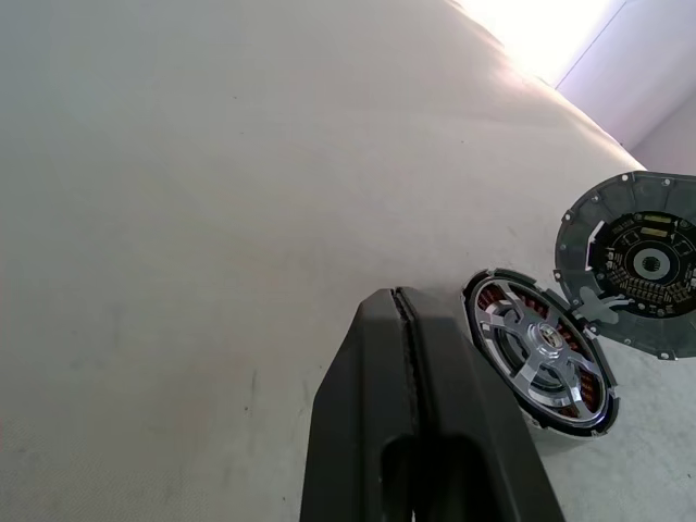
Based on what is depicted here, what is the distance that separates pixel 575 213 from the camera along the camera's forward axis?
219mm

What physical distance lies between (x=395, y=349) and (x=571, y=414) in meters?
0.170

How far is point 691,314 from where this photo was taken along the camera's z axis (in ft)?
0.649

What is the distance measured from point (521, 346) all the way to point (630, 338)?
2.33 inches

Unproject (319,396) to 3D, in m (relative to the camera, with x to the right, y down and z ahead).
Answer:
(-0.005, 0.021, 0.067)

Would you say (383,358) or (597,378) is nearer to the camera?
(383,358)

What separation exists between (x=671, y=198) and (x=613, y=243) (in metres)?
0.034

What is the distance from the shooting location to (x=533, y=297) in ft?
0.788

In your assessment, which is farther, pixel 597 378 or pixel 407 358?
pixel 597 378

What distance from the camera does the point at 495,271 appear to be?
0.240 metres

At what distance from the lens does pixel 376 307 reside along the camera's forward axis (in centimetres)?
8.1

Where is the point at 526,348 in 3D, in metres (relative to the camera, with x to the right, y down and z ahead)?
(0.089, 0.043, 0.213)

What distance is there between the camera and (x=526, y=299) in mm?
239

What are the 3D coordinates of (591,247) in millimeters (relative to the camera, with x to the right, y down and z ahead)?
(126, -8, 221)

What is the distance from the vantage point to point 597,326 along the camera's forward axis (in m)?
0.227

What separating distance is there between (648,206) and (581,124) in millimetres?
611

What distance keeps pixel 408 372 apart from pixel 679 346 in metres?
0.205

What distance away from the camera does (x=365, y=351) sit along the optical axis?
6.8 cm

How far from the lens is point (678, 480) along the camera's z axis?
0.830 ft

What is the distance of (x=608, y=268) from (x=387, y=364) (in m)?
0.200
